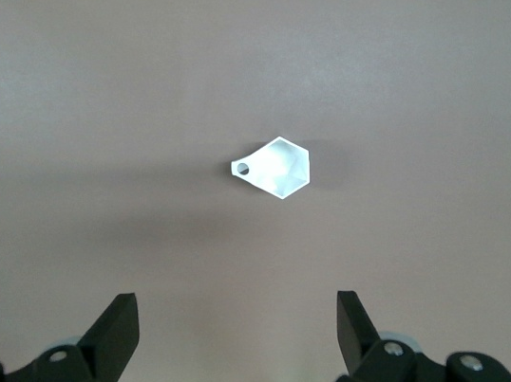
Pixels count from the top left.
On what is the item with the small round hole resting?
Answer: A plain greyish surface
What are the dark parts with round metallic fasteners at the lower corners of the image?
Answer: They are the fingers of a gripper.
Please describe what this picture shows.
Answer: A small white angular object with a round hole at its narrow end lies on a plain greyish surface, with two black gripper fingers visible at the bottom edge.
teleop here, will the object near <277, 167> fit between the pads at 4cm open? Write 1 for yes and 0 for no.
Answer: 0
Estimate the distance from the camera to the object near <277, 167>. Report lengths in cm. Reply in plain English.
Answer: Judging by eye, the object near <277, 167> is 56.3cm from the camera.
